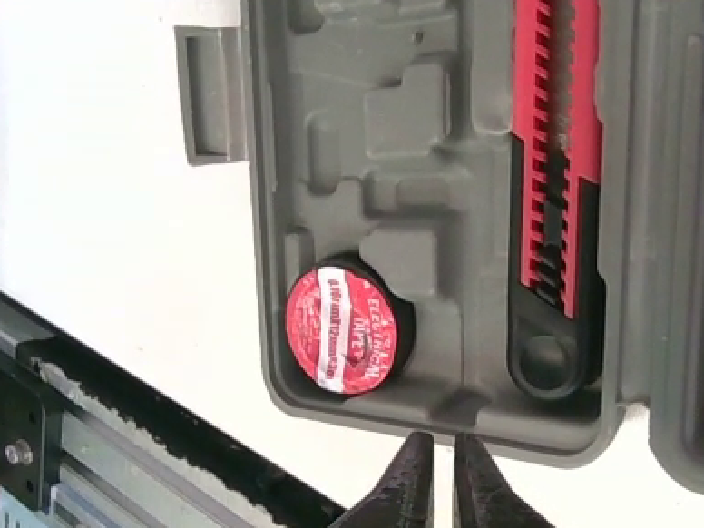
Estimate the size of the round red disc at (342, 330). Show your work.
True span ≈ 4.0 cm
Edge pixels: (342, 267), (342, 392)
Span in the image = 392 − 267 = 125 px
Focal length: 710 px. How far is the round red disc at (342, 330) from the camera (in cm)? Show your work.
Distance = focal length × true span ÷ span in the image = 710 × 4.0 ÷ 125 = 22.7 cm
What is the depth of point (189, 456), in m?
0.305
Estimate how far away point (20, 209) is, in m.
0.337
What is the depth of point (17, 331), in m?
0.357
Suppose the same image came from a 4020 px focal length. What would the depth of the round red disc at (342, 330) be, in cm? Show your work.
Distance = focal length × true span ÷ span in the image = 4020 × 4.0 ÷ 125 = 128.6 cm
